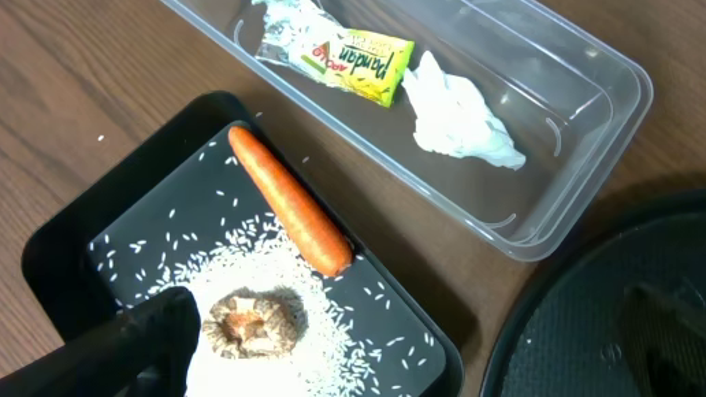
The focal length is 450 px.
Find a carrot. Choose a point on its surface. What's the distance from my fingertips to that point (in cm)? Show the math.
Where the fingertips would meet: at (403, 308), depth ≈ 9.5 cm
Carrot: at (290, 200), depth ≈ 32.2 cm
Ahead = object depth - fingertip depth = 32.2 - 9.5 = 22.7 cm
Right of the fingertips ≈ -8.4 cm
Down from the fingertips ≈ 0.2 cm
Straight-line distance = √(ahead² + right² + down²) = √(22.7² + (-8.4)² + 0.2²) = 24.2 cm
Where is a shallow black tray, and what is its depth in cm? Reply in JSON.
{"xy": [63, 245], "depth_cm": 33.2}
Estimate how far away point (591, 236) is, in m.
0.32
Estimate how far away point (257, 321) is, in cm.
30.2
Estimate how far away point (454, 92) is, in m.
0.33
